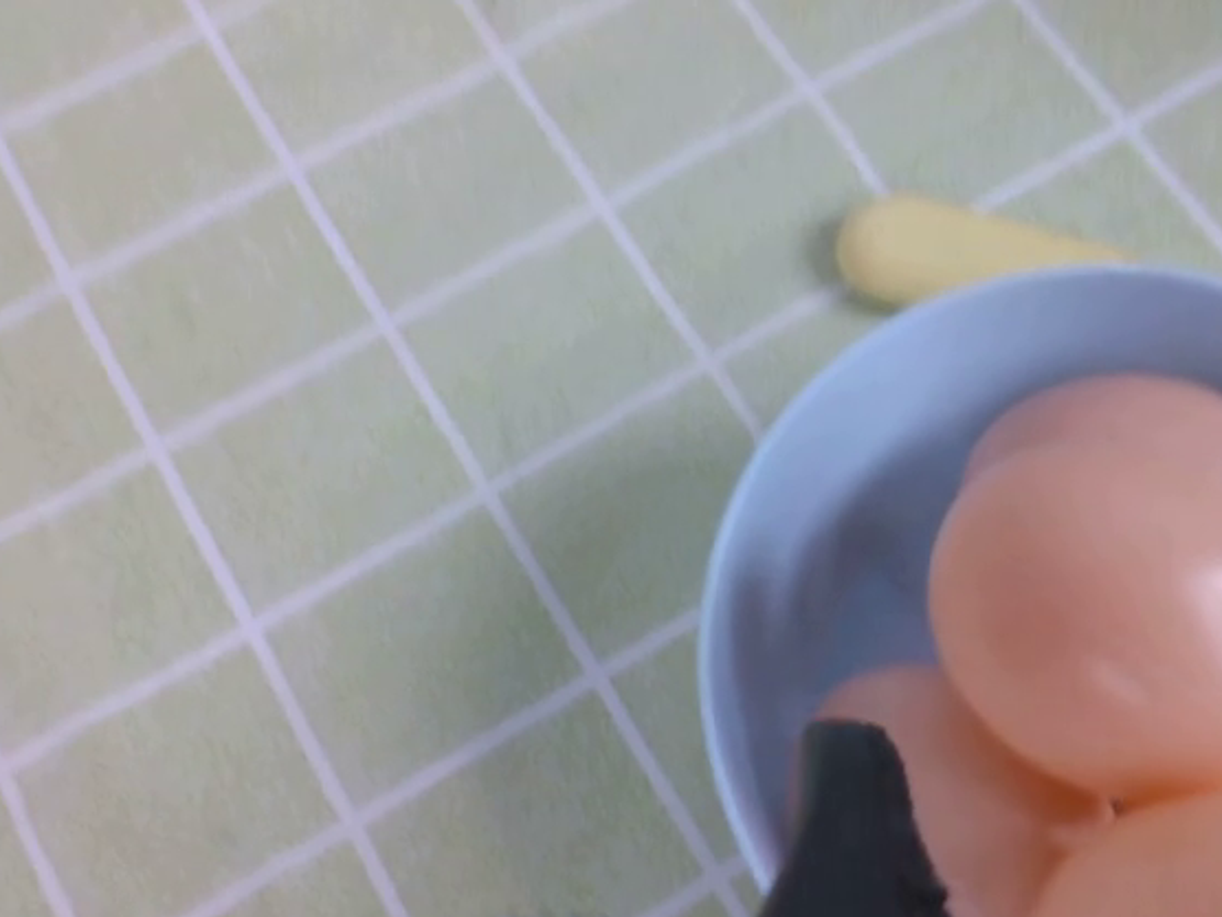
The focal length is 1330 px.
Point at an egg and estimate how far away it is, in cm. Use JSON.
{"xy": [1135, 632], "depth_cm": 15.4}
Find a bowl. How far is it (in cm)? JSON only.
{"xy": [818, 570], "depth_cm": 22.6}
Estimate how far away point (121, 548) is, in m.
0.258
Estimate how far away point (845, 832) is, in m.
0.092
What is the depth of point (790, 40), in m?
0.289
